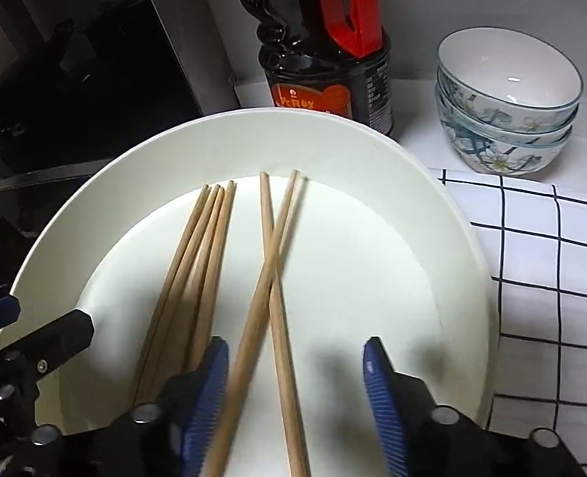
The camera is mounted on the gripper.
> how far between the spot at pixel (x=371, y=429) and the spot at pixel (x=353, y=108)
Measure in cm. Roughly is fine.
About 20cm
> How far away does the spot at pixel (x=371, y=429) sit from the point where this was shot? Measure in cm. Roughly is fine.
About 15cm
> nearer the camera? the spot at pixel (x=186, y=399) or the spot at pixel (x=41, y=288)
The spot at pixel (x=186, y=399)
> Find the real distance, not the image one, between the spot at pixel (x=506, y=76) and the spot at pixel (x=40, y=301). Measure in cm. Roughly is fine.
About 39cm
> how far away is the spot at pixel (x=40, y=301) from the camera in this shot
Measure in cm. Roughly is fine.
About 21cm
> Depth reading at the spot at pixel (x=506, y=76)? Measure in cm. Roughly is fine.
About 21cm
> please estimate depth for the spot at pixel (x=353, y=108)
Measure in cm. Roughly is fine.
About 24cm
